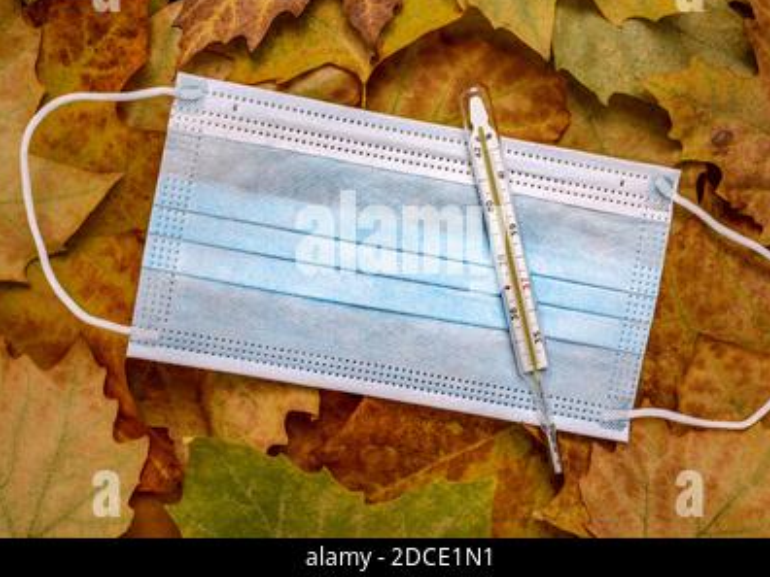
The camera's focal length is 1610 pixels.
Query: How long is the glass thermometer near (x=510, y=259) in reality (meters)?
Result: approximately 0.136 meters
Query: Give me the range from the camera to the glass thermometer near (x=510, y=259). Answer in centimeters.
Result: approximately 55.2 centimeters
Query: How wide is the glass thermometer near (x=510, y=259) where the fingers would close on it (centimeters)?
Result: approximately 1.0 centimeters
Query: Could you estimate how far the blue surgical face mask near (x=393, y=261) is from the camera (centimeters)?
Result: approximately 55.3 centimeters
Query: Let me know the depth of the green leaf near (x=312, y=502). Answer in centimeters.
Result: approximately 53.3 centimeters
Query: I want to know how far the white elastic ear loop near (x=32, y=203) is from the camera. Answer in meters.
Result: approximately 0.546 meters
